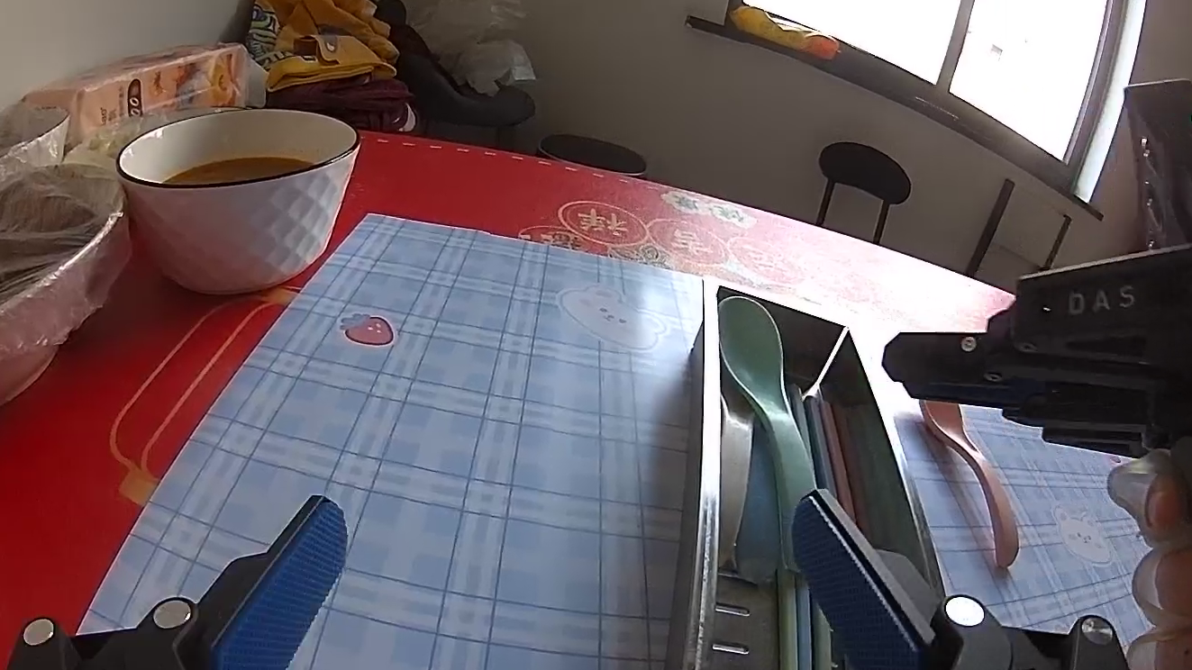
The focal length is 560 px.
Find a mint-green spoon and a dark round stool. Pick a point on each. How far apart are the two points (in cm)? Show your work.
Mint-green spoon: at (751, 350), depth ≈ 26.5 cm
Dark round stool: at (567, 147), depth ≈ 112.2 cm
Offset in the image plane ≈ 41.7 cm
Depth offset = 112.2 - 26.5 = 85.7 cm
Distance = √(offset in the image plane² + depth offset²) = √(41.7² + 85.7²) = 95.3 cm
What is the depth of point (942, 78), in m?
1.173
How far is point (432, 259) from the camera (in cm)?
33.4
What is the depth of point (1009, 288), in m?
1.356
